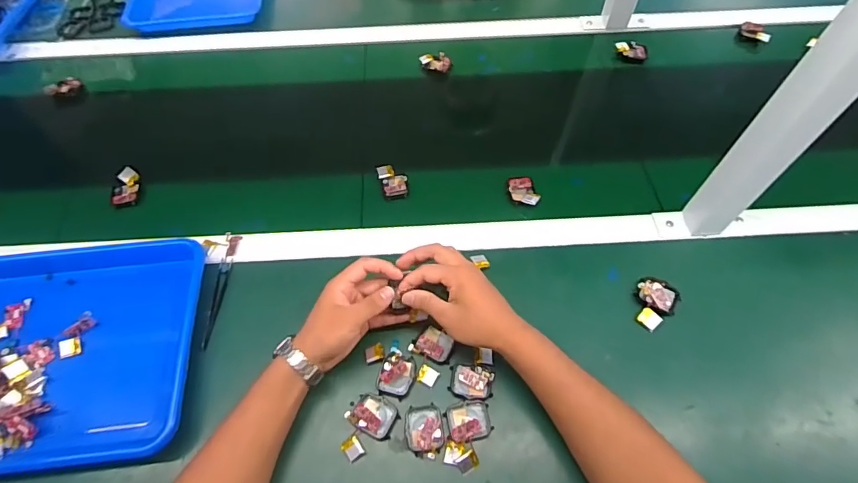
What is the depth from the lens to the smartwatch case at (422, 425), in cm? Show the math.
Edges: (424, 405), (424, 453)
Physical size parallel to the image plane: about 5.0 cm
Apparent size = 453 - 405 = 48 px
Focal length: about 460 px
Distance from the camera = focal length * physical size / apparent size = 460 * 5.0 / 48 = 47.9 cm
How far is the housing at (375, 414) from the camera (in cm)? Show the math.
Edges: (351, 404), (392, 427)
Physical size parallel to the image plane: about 5.0 cm
Apparent size = sqrt((392 - 351)^2 + (427 - 404)^2) = 47 px
Distance from the camera = focal length * physical size / apparent size = 460 * 5.0 / 47 = 48.9 cm
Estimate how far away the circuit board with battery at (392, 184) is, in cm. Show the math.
Edges: (390, 164), (390, 199)
Physical size parallel to the image plane: about 4.9 cm
Apparent size = 199 - 164 = 35 px
Distance from the camera = focal length * physical size / apparent size = 460 * 4.9 / 35 = 64.4 cm
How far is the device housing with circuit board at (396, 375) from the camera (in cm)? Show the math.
Edges: (403, 354), (389, 395)
Physical size parallel to the image plane: about 4.9 cm
Apparent size = sqrt((403 - 389)^2 + (395 - 354)^2) = 43 px
Distance from the camera = focal length * physical size / apparent size = 460 * 4.9 / 43 = 52.4 cm
